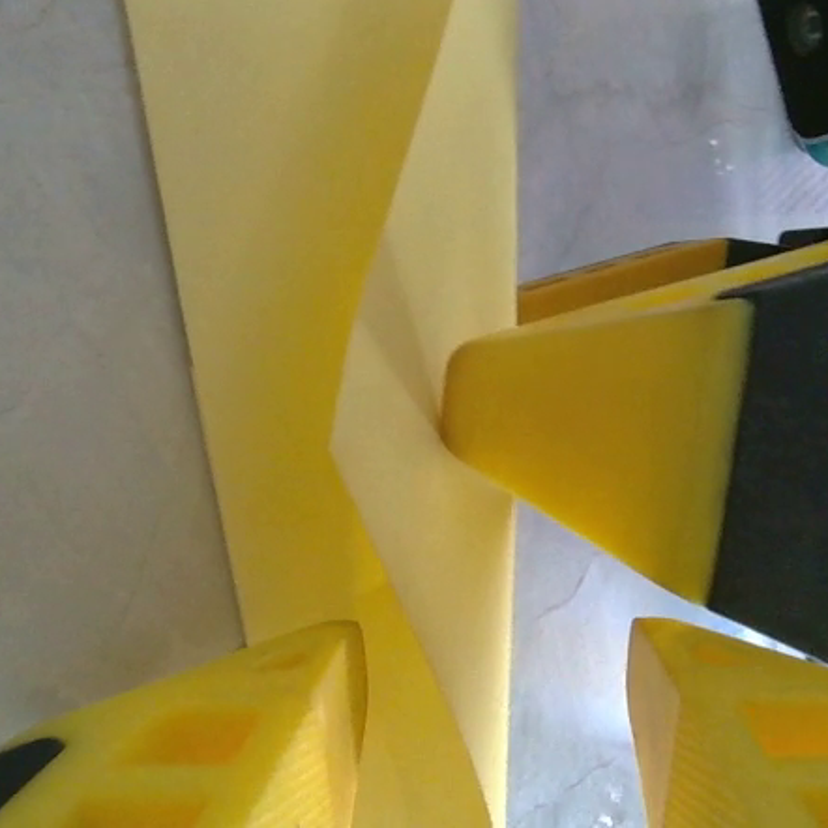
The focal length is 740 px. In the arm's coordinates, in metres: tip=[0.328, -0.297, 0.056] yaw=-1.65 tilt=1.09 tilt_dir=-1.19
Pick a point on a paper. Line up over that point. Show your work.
Paper: pixel (285, 42)
Going straight down, the gripper lands at: (294, 610)
Gap right in the picture ≈ -0.002 m
Gap up in the picture ≈ 0.081 m
Picture right, in the arm's axes = (cos(yaw), sin(yaw)) = (cos(-1.65), sin(-1.65)) = (-0.079, -0.997)
Picture up, in the arm's axes = (-sin(yaw), cos(yaw)) = (0.997, -0.079)
Move = gap right × picture right + gap up × picture up = -0.002 × (-0.079, -0.997) + 0.081 × (0.997, -0.079) = (0.081, -0.004) m
Goal = tip + move = (0.328, -0.297) + (0.081, -0.004) = (0.409, -0.301) m
Length of the move = √(0.081² + (-0.004)²) = 0.081 m
Already lined up (within 0.02 m)? 0.081 ≥ 0.02, so no
